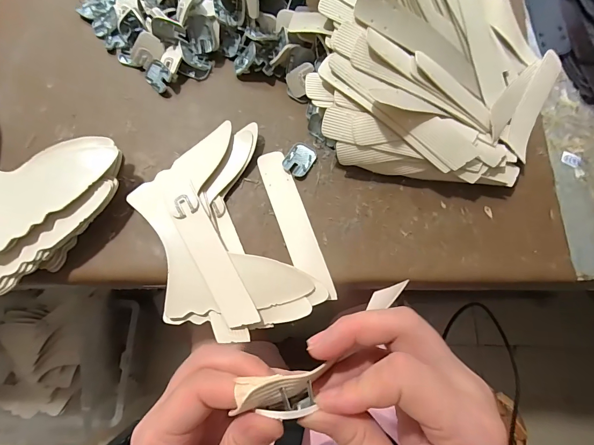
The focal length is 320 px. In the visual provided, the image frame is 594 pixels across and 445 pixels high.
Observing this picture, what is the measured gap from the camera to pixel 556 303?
99.6 centimetres

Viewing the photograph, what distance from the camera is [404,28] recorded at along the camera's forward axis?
32.9 cm

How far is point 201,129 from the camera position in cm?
38.4

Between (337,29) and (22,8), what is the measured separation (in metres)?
0.421

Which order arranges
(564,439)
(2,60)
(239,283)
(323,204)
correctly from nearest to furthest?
(239,283) < (323,204) < (2,60) < (564,439)

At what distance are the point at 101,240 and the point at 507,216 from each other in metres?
0.440

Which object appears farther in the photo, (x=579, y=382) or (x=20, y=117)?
(x=579, y=382)

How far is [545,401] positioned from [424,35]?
3.926ft

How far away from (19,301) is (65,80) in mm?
647

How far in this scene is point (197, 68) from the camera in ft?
1.299

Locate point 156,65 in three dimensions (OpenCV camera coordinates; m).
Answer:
(-0.170, -0.190, 0.392)

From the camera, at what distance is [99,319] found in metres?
0.758

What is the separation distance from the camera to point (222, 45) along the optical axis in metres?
0.407

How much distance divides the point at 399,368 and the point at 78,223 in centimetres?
31.5

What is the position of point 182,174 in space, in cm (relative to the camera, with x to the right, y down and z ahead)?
(-12.2, -5.2, 34.8)

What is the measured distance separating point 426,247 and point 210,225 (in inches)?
8.95

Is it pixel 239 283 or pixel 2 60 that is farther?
pixel 2 60

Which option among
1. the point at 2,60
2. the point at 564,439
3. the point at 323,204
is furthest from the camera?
the point at 564,439

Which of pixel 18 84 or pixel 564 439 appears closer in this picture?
pixel 18 84

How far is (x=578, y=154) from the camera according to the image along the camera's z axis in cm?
38.6

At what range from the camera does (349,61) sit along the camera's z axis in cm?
31.8

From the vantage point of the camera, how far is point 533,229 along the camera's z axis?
0.354m

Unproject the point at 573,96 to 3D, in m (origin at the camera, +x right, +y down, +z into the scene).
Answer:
(0.348, -0.159, 0.408)
